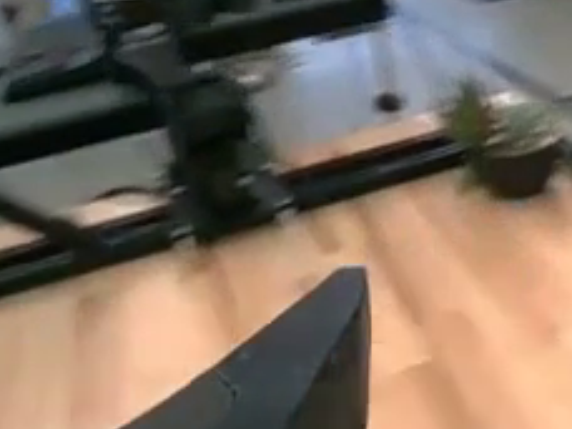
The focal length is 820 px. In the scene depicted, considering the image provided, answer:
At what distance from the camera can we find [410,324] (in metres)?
0.668

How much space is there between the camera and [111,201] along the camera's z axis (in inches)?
38.72

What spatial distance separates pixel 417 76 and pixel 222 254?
3.001 meters

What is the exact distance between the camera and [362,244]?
31.74 inches

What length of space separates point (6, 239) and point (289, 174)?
310 mm

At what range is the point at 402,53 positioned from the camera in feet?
13.315

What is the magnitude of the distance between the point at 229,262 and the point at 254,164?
0.383ft

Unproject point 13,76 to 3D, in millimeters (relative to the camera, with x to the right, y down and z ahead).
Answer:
(-411, -215, 1332)

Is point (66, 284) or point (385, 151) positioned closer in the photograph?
point (66, 284)

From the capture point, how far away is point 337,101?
3516 mm

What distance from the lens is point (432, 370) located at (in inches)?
24.16

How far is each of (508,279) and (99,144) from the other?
0.725 m

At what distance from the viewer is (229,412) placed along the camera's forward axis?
0.070 m

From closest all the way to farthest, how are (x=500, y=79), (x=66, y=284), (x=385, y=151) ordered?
(x=66, y=284)
(x=385, y=151)
(x=500, y=79)

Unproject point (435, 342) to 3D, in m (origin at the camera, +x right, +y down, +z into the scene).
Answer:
(0.118, 0.100, 0.640)

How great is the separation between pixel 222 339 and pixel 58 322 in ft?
0.578

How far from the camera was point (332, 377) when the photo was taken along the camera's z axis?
80mm

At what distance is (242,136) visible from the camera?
0.855 meters

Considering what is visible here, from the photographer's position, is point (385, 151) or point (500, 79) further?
point (500, 79)

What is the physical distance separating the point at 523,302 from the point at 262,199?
322 mm

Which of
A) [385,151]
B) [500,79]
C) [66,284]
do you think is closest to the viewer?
[66,284]

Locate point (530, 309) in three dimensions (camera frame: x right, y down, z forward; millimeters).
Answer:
(198, 77, 646)
